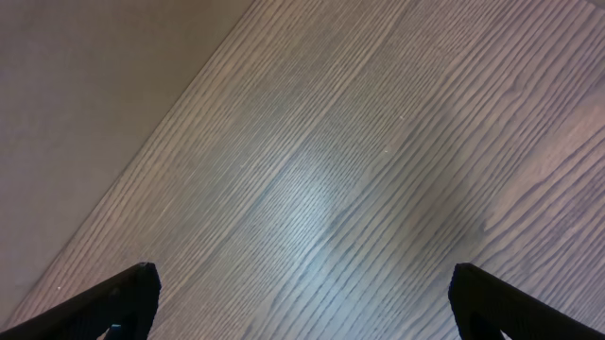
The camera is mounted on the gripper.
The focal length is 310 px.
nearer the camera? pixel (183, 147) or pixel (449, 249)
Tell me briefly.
Pixel (449, 249), it seems.
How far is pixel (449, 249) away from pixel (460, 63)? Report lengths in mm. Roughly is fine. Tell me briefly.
Roughly 201 mm.
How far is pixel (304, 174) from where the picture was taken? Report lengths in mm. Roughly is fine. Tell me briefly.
Somewhere near 353 mm.
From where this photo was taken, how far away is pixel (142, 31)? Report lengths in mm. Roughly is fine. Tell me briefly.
Depth: 303 mm.
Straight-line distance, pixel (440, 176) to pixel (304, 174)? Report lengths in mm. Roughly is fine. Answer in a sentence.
They're about 146 mm apart.
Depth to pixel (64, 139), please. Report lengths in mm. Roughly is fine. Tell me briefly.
About 309 mm.
